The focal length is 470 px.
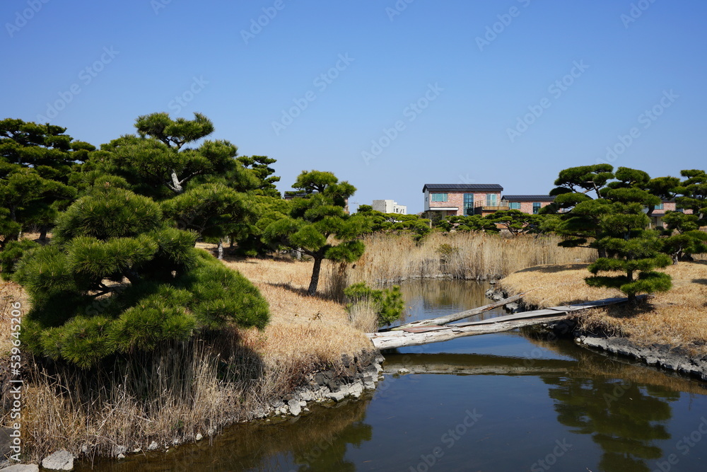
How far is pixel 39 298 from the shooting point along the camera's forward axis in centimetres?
438

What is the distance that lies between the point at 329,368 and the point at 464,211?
36386 millimetres

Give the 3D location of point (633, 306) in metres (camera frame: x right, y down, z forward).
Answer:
(5.49, 1.38, 9.15)

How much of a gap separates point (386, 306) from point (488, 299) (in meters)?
6.49

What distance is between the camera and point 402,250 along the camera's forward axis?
60.8 feet

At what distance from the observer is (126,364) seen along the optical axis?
4840 mm

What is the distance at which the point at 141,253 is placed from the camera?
4152 millimetres

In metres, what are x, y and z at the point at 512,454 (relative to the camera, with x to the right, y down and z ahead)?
(1.72, 2.36, 5.04)

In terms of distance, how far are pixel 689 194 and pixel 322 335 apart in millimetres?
14168

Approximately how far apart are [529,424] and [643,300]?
5155 millimetres

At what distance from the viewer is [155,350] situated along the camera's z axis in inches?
198

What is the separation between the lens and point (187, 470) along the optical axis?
14.9 feet

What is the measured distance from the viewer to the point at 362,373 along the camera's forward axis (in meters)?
7.07

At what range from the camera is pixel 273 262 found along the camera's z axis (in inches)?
659

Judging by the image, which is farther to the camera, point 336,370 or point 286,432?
point 336,370

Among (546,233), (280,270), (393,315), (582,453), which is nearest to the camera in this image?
(582,453)

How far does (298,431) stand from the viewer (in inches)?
215

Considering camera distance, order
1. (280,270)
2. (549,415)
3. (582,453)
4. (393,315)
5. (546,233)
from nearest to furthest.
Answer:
(582,453), (549,415), (393,315), (280,270), (546,233)

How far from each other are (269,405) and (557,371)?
4.87 m

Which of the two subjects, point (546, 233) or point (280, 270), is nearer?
point (280, 270)

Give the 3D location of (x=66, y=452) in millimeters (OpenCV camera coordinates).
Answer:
(-2725, 2051, 4430)

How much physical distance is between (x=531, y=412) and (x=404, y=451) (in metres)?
2.06

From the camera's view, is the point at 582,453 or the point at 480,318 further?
the point at 480,318
